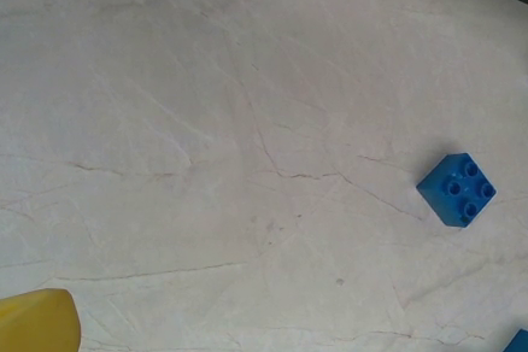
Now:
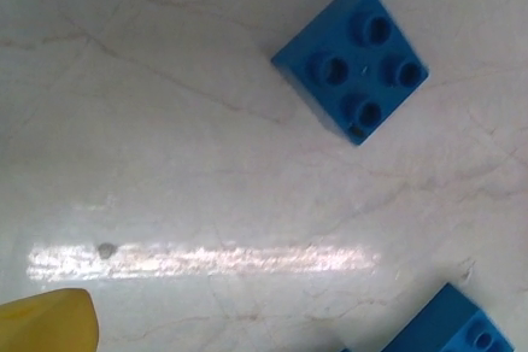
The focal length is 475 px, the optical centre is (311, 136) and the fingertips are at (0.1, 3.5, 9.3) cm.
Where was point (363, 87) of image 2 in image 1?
[467, 196]
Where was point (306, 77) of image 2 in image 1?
[440, 191]
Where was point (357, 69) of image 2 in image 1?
[463, 187]
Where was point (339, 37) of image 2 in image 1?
[454, 172]
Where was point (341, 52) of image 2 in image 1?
[456, 178]
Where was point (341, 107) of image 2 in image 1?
[458, 205]
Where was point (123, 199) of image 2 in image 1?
[349, 256]
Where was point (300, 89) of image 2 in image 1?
[431, 202]
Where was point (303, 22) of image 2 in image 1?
[430, 168]
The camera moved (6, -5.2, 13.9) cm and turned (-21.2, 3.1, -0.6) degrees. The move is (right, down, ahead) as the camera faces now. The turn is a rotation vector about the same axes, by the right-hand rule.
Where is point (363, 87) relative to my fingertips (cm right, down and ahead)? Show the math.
In image 1: (467, 196)
Lens distortion: small
Corrected for the turn = (467, 196) rotated by (21.2, -3.1, 0.6) degrees = (442, 20)
Shift in x = 442 - 363 = 79 px
Pixels from centre = 442 - 311 = 131 px
Depth = (focal length × move right - pixels from centre × move ahead) / shift = (475 × 6 - 131 × 13.9) / 79 = (2850 - 1820.9) / 79 = 1029.1 / 79 = 13.0 cm
Right of the camera = (x - centre x) × depth / focal length = (363 - 311) × 13.0 / 475 = 1.4 cm
Down from the camera = (y - centre y) × depth / focal length = (87 - 136) × 13.0 / 475 = -1.3 cm
Offset = (right, down, depth) - fingertips = (1.4, -1.3, 13.0) - (0.1, 3.5, 9.3) = (1.3, -4.8, 3.7) cm
Would closing now pinch that exact spot? no
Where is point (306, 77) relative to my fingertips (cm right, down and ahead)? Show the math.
In image 1: (440, 191)
Lens distortion: small
Corrected for the turn = (440, 191) rotated by (21.2, -3.1, 0.6) degrees = (416, 14)
Shift in x = 416 - 306 = 110 px
Pixels from centre = 416 - 311 = 105 px
Depth = (focal length × move right - pixels from centre × move ahead) / shift = (475 × 6 - 105 × 13.9) / 110 = (2850 - 1459.5) / 110 = 1390.5 / 110 = 12.6 cm
Right of the camera = (x - centre x) × depth / focal length = (306 - 311) × 12.6 / 475 = -0.1 cm
Down from the camera = (y - centre y) × depth / focal length = (77 - 136) × 12.6 / 475 = -1.6 cm
Offset = (right, down, depth) - fingertips = (-0.1, -1.6, 12.6) - (0.1, 3.5, 9.3) = (-0.2, -5.1, 3.3) cm
Would closing now pinch that exact spot? no
